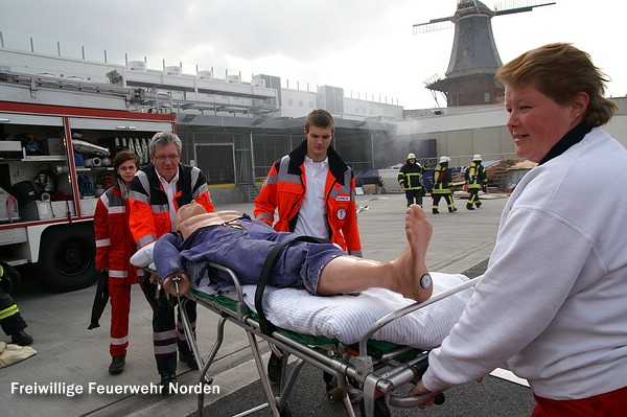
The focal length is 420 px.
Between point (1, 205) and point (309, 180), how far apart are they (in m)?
4.29

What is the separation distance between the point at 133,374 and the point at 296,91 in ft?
106

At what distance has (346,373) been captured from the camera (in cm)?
143

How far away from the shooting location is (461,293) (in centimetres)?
182

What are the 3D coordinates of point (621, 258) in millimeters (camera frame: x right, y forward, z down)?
(748, 1016, 122)

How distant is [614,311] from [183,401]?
8.81ft

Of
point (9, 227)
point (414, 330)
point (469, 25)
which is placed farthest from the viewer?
point (469, 25)

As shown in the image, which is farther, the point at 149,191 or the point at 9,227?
the point at 9,227

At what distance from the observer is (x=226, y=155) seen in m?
21.6

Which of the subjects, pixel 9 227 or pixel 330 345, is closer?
pixel 330 345

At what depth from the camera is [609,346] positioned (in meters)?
1.05

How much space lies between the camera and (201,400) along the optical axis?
253 cm

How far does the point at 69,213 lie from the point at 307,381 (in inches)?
167

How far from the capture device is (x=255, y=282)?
2.21 m

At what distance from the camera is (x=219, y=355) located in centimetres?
355

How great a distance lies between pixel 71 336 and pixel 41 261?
71.1 inches

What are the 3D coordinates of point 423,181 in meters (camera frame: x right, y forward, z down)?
(5.43, 20.59, -1.34)

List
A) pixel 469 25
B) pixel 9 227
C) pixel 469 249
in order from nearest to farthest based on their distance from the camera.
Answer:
pixel 9 227
pixel 469 249
pixel 469 25

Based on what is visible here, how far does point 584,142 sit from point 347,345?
3.21 feet

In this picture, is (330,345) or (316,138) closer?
(330,345)

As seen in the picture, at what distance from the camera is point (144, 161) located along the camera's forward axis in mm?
6281

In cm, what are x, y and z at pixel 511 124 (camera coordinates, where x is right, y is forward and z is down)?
(61, 128, -26)

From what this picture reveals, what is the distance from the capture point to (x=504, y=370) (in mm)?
3111
